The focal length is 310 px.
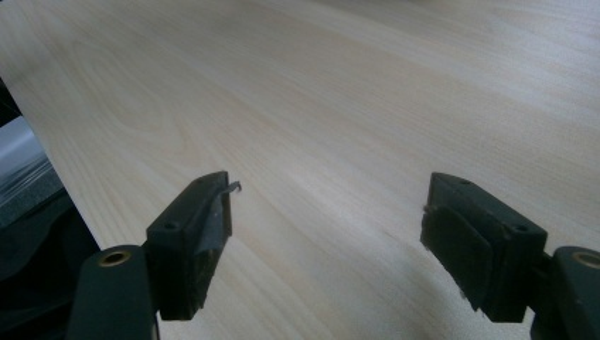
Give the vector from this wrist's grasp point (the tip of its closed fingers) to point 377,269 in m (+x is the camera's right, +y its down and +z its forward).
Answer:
(0.022, 0.034, 0.011)

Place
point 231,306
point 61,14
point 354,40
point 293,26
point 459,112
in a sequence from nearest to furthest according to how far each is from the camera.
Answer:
1. point 231,306
2. point 459,112
3. point 354,40
4. point 293,26
5. point 61,14

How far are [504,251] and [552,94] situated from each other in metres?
0.13

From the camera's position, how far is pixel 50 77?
9.97 inches

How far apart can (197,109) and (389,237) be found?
0.14 m

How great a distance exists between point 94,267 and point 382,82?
0.16m

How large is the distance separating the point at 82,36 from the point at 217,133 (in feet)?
0.68

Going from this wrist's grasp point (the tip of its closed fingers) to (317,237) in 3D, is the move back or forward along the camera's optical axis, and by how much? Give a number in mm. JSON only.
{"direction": "forward", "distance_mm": 24}

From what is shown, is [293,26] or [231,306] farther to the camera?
[293,26]

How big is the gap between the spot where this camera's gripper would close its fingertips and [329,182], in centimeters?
3.8

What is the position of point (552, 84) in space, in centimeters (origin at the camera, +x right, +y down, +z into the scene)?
(12.7, -4.3, 15.3)

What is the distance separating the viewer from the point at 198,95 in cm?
20.3

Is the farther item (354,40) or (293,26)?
(293,26)

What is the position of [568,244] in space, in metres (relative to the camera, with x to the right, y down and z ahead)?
(0.101, 0.028, 0.115)

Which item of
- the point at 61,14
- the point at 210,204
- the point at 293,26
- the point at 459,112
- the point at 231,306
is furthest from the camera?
the point at 61,14

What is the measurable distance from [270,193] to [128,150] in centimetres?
10.1

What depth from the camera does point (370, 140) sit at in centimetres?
15.7

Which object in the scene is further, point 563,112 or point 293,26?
point 293,26

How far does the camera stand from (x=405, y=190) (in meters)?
0.14

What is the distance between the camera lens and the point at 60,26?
30.0 cm

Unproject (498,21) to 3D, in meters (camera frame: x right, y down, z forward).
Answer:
(0.120, -0.089, 0.184)

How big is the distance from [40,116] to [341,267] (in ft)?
0.80

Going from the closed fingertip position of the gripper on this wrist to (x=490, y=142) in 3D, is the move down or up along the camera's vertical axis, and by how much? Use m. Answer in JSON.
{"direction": "up", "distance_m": 0.019}

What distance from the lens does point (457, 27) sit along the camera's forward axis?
18.8cm

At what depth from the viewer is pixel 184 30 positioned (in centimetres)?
25.0

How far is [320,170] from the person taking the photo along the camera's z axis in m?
0.15

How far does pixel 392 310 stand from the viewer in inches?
4.53
